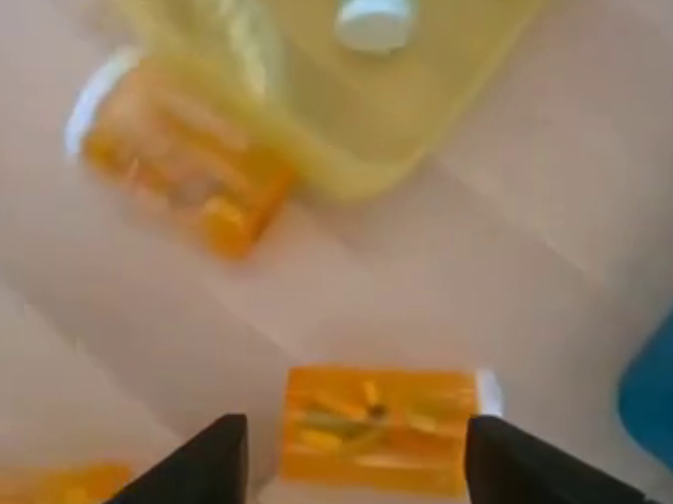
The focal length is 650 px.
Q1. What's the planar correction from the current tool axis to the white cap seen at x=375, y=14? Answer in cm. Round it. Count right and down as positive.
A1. [1, -8]

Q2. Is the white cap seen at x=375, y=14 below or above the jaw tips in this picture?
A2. above

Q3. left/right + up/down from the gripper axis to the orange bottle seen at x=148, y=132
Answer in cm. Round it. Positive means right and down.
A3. [-6, -4]

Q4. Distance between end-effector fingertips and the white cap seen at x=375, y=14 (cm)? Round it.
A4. 17

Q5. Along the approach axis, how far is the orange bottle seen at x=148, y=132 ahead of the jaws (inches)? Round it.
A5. 4

